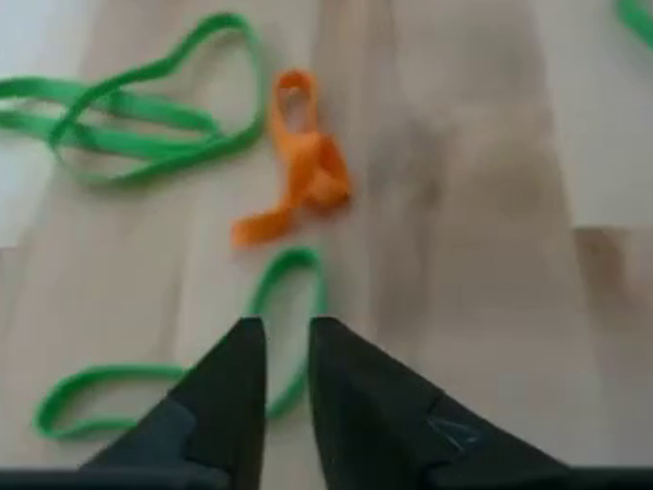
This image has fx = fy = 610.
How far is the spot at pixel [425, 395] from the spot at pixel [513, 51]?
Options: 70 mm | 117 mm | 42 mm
117 mm
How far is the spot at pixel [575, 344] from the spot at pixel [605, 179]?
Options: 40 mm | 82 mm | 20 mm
40 mm
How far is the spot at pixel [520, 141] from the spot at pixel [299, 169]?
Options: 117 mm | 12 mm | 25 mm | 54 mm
54 mm
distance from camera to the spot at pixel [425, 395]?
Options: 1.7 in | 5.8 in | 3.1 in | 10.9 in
3.1 in
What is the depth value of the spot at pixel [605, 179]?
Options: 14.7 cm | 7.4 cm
14.7 cm
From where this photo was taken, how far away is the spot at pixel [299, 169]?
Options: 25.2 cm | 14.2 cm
14.2 cm
